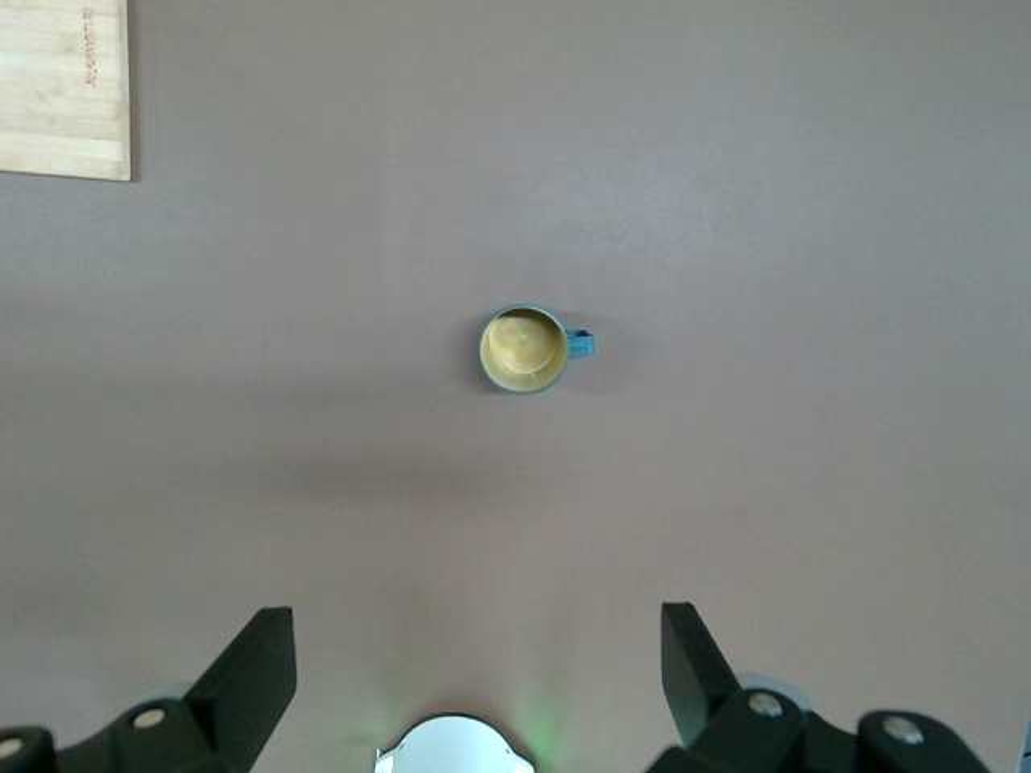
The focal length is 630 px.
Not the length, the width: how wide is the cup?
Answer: around 3.6 inches
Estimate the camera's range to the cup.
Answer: around 25.1 inches
